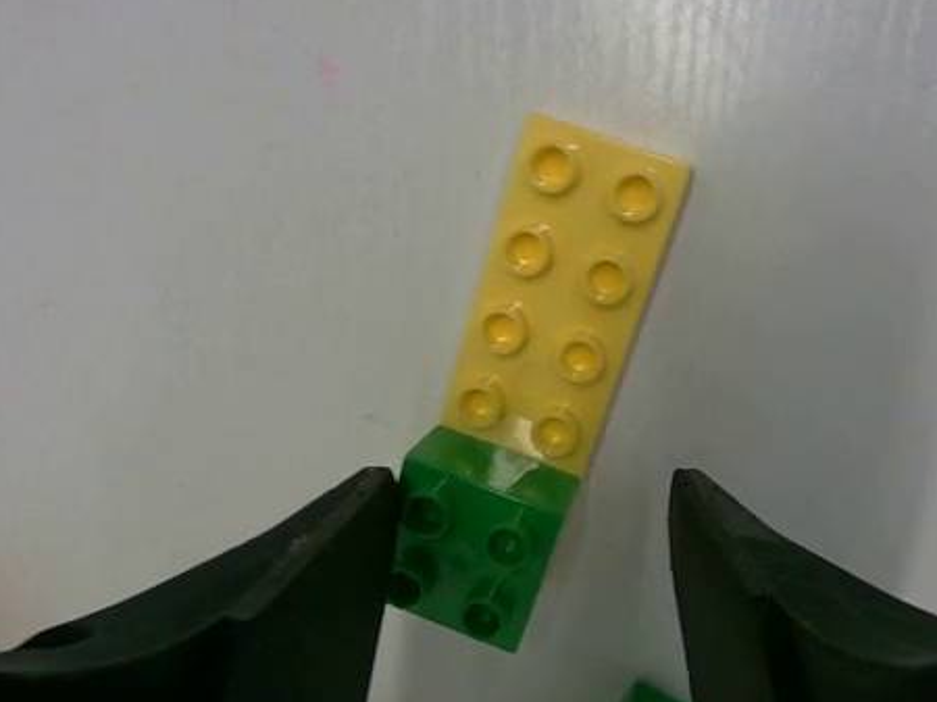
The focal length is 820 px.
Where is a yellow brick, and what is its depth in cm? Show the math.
Position in the image: (590, 205)
Edge pixels: (506, 447), (612, 140)
Size in pixels = √((612 - 506)² + (447 - 140)²) = 325 px
True size ≈ 6.1 cm
Depth = focal length × true size / size in pixels = 820 × 6.1 / 325 = 15.4 cm
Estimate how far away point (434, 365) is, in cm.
17.4
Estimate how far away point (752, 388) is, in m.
0.164
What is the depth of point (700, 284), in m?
0.160
